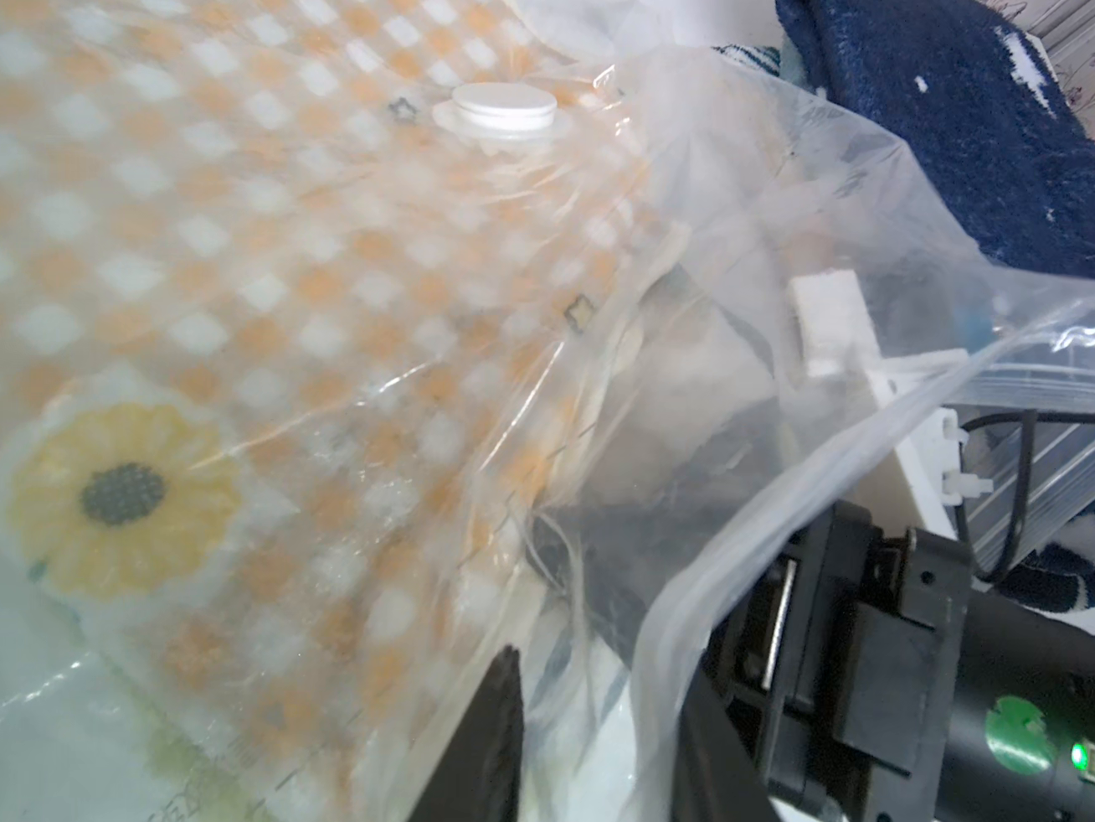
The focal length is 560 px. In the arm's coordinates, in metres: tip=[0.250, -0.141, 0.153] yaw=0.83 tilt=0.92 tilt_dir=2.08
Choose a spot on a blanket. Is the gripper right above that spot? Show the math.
Blanket: pixel (150, 209)
Where the gripper would land: (598, 673)
Offset right in the image: about -0.118 m
Offset up in the image: about 0.123 m
Image right, in the arm's axes = (cos(yaw), sin(yaw)) = (cos(0.83), sin(0.83)) = (0.675, 0.738)
Image up, in the arm's axes = (-sin(yaw), cos(yaw)) = (-0.738, 0.675)
Move = offset right * image right + offset up * image up = -0.118 * (0.675, 0.738) + 0.123 * (-0.738, 0.675) = (-0.170, -0.004) m
Goal = tip + move = (0.250, -0.141) + (-0.170, -0.004) = (0.080, -0.145) m
Distance to move = sqrt((-0.170)^2 + (-0.004)^2) = 0.170 m
Lined up (within 0.02 m)? 0.170 >= 0.02, so no
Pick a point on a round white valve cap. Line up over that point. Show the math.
Round white valve cap: pixel (505, 106)
Where the gripper would land: (598, 673)
Offset right in the image: about -0.005 m
Offset up in the image: about 0.207 m
Image right, in the arm's axes = (cos(yaw), sin(yaw)) = (cos(0.83), sin(0.83)) = (0.675, 0.738)
Image up, in the arm's axes = (-sin(yaw), cos(yaw)) = (-0.738, 0.675)
Move = offset right * image right + offset up * image up = -0.005 * (0.675, 0.738) + 0.207 * (-0.738, 0.675) = (-0.156, 0.136) m
Goal = tip + move = (0.250, -0.141) + (-0.156, 0.136) = (0.094, -0.005) m
Distance to move = sqrt((-0.156)^2 + 0.136^2) = 0.207 m
Already lined up (within 0.02 m)? 0.207 >= 0.02, so no
